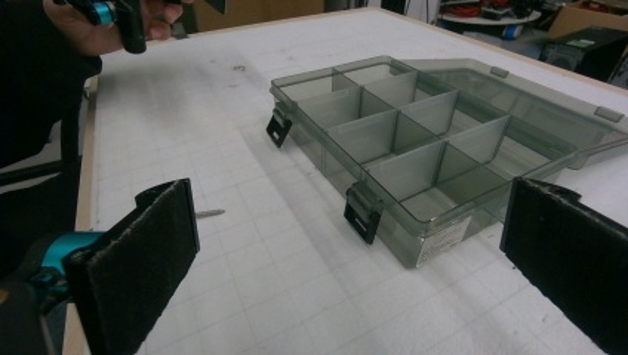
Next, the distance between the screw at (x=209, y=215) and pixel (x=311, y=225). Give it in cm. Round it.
7 centimeters
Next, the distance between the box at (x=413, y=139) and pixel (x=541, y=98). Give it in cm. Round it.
19 centimeters
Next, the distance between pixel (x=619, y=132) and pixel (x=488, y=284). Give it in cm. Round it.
22 centimeters
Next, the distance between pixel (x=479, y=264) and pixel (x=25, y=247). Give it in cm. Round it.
40 centimeters
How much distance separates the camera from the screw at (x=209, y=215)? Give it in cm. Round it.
22 centimeters
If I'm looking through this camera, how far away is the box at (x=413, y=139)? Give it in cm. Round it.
24 centimeters
